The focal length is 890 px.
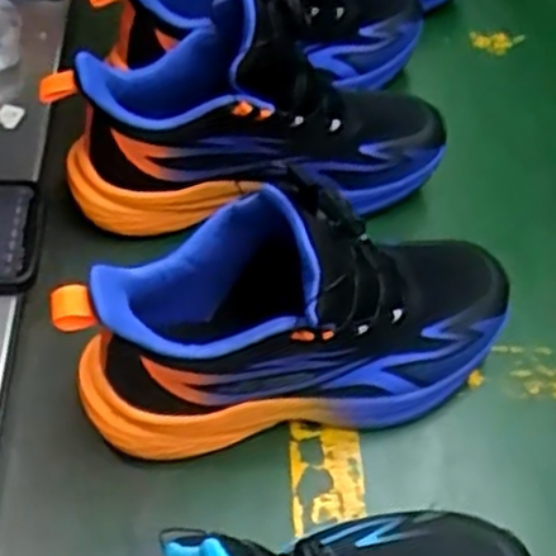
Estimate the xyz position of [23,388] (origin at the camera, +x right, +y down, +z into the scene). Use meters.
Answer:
(-0.140, 0.061, 0.483)

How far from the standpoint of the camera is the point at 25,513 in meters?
0.46

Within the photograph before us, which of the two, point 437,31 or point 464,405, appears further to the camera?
point 437,31

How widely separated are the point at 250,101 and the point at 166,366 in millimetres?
165

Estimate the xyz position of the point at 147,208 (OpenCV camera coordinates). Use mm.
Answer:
(-81, -43, 543)

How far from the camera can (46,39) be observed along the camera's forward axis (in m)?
0.64

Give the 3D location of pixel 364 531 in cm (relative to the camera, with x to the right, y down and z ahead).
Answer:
(3.9, 11.6, 41.6)

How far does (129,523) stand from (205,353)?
4.29 inches

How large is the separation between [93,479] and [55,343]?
0.258ft

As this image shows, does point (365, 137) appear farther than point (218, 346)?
Yes

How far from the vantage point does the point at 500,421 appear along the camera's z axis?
51.2cm

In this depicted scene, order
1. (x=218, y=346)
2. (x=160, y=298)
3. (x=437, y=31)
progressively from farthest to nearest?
(x=437, y=31) → (x=160, y=298) → (x=218, y=346)

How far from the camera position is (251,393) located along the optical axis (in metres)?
0.45

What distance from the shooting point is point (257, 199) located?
1.412 ft

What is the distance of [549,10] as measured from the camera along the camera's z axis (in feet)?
2.45

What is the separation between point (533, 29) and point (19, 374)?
0.51m

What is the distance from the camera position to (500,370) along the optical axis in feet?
1.75

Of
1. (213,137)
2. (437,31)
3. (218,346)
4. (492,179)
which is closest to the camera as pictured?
(218,346)

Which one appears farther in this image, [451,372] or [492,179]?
[492,179]

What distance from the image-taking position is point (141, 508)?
0.47m

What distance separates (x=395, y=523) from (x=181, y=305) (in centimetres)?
15.4

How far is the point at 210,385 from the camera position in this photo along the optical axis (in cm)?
43.5

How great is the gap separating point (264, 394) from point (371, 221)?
0.18 metres
